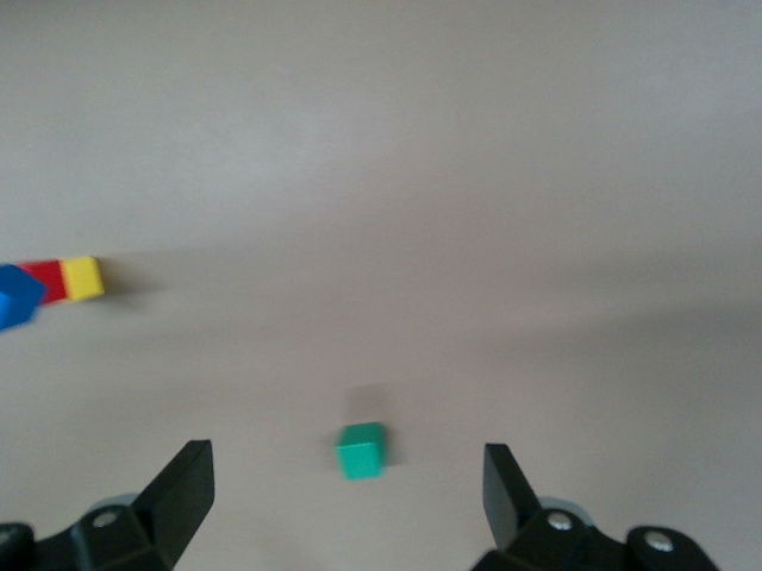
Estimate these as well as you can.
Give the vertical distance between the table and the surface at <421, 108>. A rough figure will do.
0 inches.
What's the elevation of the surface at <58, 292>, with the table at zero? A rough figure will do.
3 inches.
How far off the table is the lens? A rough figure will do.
21 inches.
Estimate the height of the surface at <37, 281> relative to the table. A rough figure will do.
4 inches.
